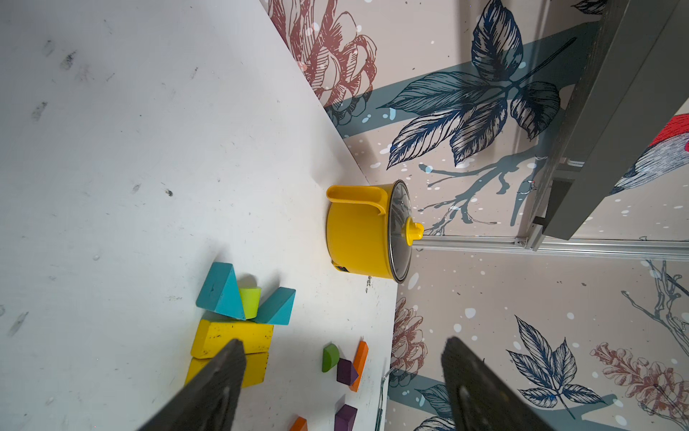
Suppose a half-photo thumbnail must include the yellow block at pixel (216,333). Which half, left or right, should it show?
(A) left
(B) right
(A) left
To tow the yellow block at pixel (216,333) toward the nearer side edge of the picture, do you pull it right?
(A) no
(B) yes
(A) no
